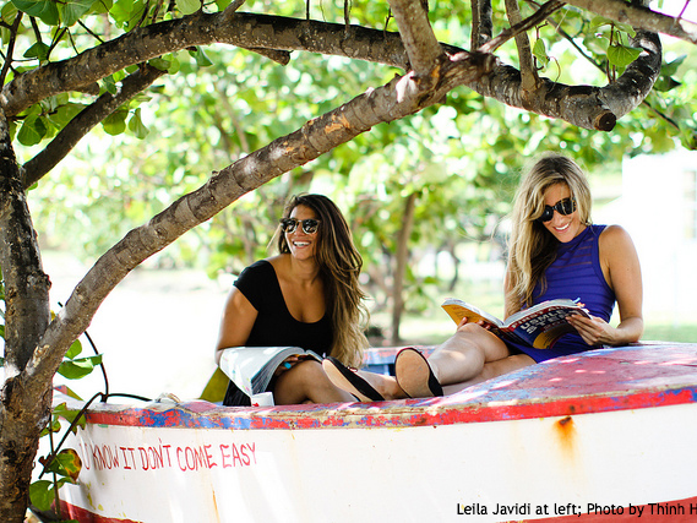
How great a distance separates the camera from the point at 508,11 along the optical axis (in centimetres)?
222

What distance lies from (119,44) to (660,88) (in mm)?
2373

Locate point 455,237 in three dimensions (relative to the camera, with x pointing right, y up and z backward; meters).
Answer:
(2.12, 0.49, -14.51)

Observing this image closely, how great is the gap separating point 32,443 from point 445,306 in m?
1.65

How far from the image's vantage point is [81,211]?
7.53 m

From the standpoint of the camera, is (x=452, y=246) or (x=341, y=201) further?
(x=452, y=246)

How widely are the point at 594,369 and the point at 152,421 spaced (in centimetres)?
155

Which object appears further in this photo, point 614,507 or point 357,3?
point 357,3

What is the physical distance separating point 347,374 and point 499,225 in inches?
55.3

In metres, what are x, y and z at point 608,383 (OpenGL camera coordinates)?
(0.74, -0.35, -2.08)

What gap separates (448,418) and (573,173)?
59.5 inches

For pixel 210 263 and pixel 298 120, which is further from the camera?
pixel 210 263

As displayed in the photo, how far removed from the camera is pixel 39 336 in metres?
2.63

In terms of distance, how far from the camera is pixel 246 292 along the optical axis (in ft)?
10.6

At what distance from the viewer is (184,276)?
26.6 meters

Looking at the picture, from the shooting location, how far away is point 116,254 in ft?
7.85

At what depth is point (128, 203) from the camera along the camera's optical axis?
745 centimetres

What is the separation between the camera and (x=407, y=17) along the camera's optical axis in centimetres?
170

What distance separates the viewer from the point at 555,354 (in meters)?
3.00

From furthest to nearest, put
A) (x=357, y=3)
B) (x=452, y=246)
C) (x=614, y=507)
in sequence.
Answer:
(x=452, y=246), (x=357, y=3), (x=614, y=507)

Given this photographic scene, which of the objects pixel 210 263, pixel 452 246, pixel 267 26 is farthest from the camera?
pixel 452 246

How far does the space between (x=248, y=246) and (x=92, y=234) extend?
655 cm

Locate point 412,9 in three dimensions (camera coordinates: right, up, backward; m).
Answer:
(0.15, 0.59, -1.70)
